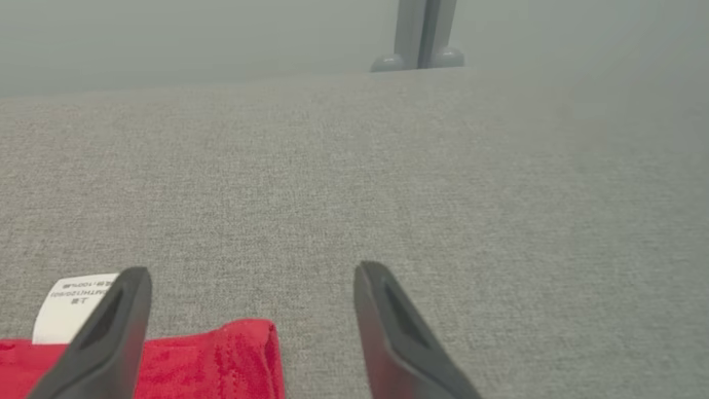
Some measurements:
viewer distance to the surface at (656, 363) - 0.185 m
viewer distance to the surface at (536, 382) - 0.173 m
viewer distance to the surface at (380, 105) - 0.316 m
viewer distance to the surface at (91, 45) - 0.583 m
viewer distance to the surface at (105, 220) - 0.210 m
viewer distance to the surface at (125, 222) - 0.210 m
